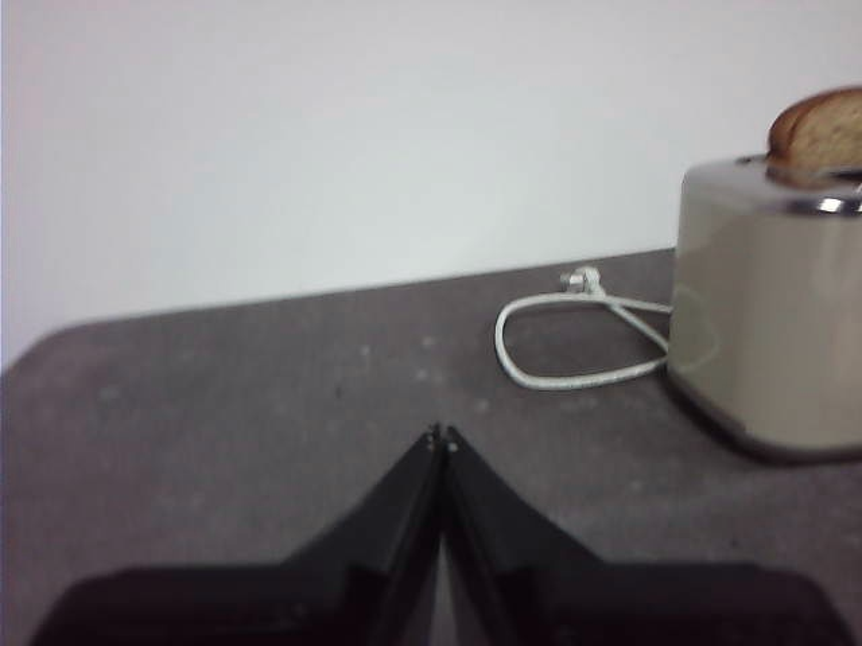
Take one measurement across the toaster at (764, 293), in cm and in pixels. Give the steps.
Physical span ≈ 20.2 cm
Edges: (764, 156), (764, 448)
Span in pixels = 448 - 156 = 292 px
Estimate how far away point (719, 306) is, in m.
0.40
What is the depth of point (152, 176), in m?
0.70
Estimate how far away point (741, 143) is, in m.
0.83
